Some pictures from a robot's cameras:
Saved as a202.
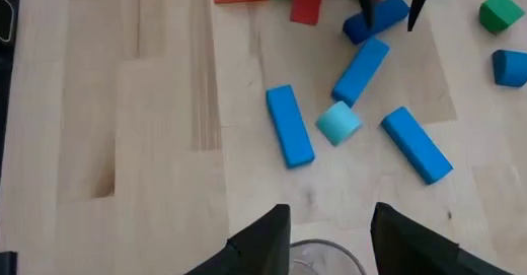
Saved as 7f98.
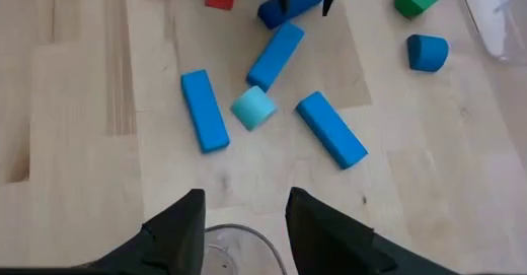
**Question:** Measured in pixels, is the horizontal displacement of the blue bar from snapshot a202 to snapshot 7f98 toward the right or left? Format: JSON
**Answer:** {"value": "left"}

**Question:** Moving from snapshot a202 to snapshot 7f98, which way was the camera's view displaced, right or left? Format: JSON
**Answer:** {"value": "right"}

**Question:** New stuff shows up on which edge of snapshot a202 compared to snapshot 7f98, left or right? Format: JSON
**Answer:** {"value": "left"}

